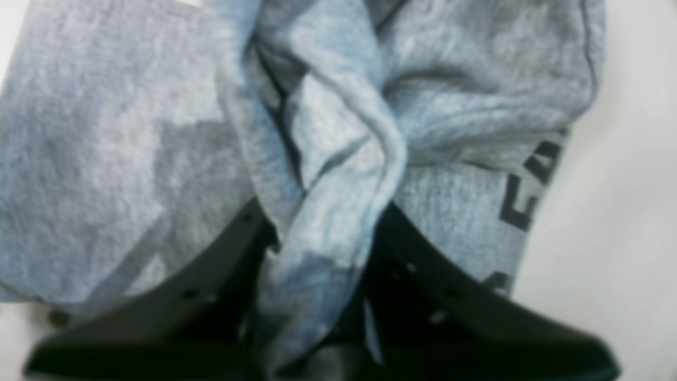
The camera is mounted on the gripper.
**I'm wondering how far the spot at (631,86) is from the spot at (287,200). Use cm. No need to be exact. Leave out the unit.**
17

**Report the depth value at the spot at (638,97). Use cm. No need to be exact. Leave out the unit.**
14

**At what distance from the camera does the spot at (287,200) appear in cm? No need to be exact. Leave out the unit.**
9

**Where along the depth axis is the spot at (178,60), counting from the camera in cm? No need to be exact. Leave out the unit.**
12

